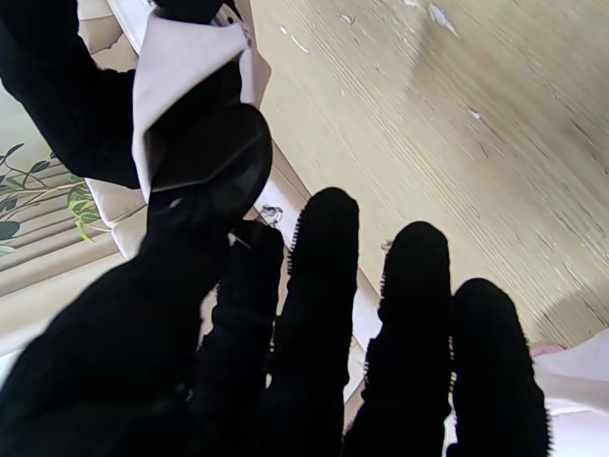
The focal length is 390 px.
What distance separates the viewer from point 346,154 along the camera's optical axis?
50.9cm

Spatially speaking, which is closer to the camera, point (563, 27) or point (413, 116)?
point (563, 27)

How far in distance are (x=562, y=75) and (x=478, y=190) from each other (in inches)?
4.55

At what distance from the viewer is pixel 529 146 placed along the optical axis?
0.268 m

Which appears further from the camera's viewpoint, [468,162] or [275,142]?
[275,142]

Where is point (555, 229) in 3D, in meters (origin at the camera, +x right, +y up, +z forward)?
(0.174, -0.001, 0.278)

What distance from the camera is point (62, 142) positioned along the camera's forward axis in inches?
6.25

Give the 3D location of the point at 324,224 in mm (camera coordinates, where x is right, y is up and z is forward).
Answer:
(5, 1, 111)

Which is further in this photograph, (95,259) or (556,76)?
(95,259)

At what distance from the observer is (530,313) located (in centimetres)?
33.1

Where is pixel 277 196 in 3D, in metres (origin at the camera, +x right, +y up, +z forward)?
(-0.045, 0.053, 0.649)

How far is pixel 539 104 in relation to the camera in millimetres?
250

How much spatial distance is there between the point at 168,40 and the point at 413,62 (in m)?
0.258

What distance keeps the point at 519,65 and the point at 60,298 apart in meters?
0.558

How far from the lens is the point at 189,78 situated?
126mm

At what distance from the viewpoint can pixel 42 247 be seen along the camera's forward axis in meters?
0.537

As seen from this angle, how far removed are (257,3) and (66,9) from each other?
46.0 cm

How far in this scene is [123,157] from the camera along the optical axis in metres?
0.166

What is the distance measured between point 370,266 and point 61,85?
0.471 m

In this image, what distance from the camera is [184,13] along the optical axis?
13.1 centimetres

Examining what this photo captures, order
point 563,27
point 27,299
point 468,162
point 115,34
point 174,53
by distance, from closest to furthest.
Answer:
point 174,53
point 563,27
point 468,162
point 27,299
point 115,34

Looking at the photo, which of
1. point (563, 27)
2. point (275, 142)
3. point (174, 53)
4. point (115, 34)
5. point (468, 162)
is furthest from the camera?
point (115, 34)
